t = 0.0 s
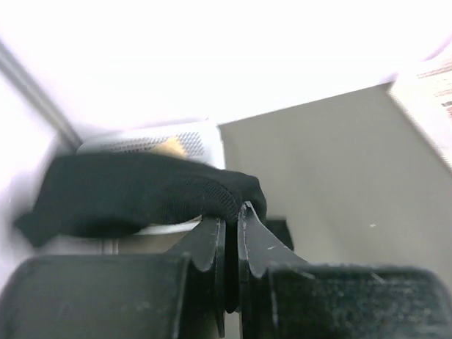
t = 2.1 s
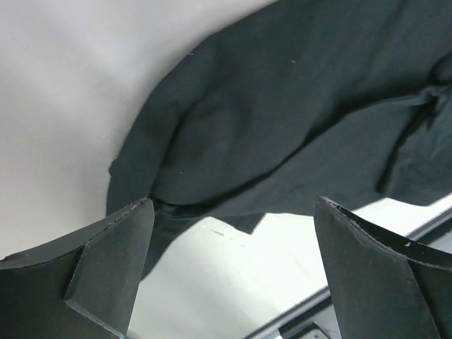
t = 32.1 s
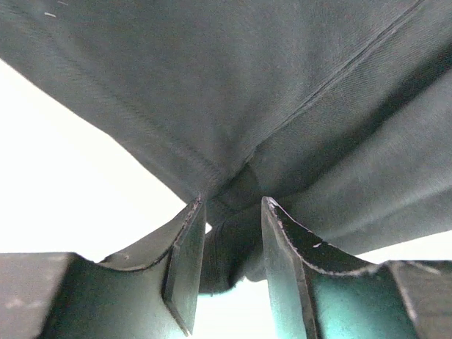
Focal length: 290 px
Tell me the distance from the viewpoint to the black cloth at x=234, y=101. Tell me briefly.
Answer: Close to 5.2 inches.
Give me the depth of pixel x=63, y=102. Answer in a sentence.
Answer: I'd estimate 5.4 inches.
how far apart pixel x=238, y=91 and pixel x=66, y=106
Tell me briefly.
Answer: Close to 3.3 inches.
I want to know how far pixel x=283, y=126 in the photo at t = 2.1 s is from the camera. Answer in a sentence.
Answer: That's 8.1 inches.
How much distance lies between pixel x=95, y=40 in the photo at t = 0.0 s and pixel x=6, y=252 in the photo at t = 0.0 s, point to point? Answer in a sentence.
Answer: That's roughly 15.8 inches.
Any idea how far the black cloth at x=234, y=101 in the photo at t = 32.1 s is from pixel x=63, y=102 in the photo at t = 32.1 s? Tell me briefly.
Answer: Best guess: 3.2 inches.
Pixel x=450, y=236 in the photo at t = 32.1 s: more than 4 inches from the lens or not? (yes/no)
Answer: Yes.
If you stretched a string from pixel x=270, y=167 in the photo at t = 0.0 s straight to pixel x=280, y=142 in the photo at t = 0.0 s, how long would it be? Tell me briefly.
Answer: Straight line: 3.3 inches.
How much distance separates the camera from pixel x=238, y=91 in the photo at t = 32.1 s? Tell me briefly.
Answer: Approximately 5.1 inches.
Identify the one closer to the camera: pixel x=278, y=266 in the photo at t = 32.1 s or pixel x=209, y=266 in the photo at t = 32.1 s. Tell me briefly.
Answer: Closer: pixel x=278, y=266 in the photo at t = 32.1 s
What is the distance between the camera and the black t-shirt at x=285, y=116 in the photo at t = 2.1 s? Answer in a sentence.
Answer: The camera is 8.1 inches from the black t-shirt at x=285, y=116 in the photo at t = 2.1 s.
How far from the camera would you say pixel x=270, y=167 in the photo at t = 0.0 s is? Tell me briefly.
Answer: Approximately 29.5 inches.
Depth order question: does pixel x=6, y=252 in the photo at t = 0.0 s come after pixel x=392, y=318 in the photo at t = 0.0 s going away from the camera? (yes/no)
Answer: Yes.
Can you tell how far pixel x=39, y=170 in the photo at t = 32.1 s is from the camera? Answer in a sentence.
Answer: The depth is 7.7 inches.
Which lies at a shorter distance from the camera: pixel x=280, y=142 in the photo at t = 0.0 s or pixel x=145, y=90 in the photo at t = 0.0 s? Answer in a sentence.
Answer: Pixel x=145, y=90 in the photo at t = 0.0 s sits closer.
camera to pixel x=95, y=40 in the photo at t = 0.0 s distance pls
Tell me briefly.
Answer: About 21.8 inches from the camera.
